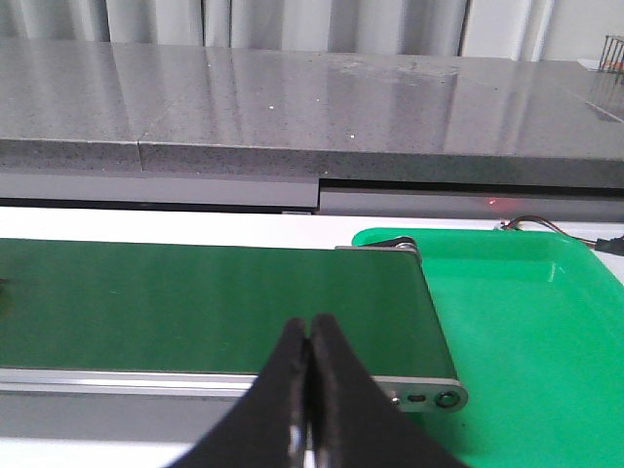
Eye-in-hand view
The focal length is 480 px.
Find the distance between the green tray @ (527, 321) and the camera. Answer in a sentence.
The green tray @ (527, 321) sits about 18.4 in away.
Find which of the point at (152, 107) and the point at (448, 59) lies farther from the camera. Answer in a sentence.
The point at (448, 59) is the farther one.
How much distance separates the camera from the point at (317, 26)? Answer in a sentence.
Its depth is about 42.6 in.
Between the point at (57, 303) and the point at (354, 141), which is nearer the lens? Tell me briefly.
Going with the point at (57, 303).
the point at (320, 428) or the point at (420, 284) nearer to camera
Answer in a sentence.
The point at (320, 428) is closest.
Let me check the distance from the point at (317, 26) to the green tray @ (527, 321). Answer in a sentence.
My estimate is 32.9 in.
